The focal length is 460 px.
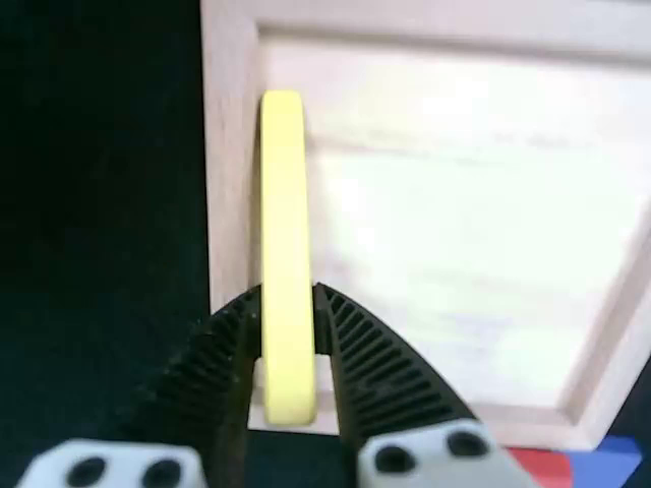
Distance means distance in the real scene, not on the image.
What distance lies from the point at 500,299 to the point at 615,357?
0.145ft

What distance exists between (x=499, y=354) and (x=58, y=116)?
5.53 inches

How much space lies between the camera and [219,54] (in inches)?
4.05

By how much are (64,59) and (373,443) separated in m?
0.10

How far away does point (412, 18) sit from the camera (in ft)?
0.33

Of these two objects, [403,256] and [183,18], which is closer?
[183,18]

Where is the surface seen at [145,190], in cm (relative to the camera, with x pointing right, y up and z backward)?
(-4.4, 1.2, -11.9)

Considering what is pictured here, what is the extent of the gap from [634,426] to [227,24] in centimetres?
18.6

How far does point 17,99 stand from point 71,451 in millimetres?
81

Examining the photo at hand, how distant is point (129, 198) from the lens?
0.12 m

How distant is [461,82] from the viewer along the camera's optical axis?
10.9 centimetres

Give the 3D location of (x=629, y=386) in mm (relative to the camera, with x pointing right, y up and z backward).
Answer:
(102, -49, -151)

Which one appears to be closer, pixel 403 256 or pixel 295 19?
pixel 295 19

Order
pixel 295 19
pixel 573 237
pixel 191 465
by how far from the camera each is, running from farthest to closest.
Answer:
pixel 573 237 > pixel 295 19 > pixel 191 465

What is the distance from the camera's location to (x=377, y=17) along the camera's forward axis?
100mm

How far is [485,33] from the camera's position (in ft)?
0.34

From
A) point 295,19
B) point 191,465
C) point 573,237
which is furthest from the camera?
point 573,237

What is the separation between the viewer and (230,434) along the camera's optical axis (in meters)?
0.09

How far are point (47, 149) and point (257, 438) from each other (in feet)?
0.37

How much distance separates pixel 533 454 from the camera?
165mm

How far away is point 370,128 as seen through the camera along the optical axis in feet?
0.37

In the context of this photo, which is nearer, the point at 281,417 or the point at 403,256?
the point at 281,417

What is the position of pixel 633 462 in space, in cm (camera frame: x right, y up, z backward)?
(11.7, -8.4, -17.1)
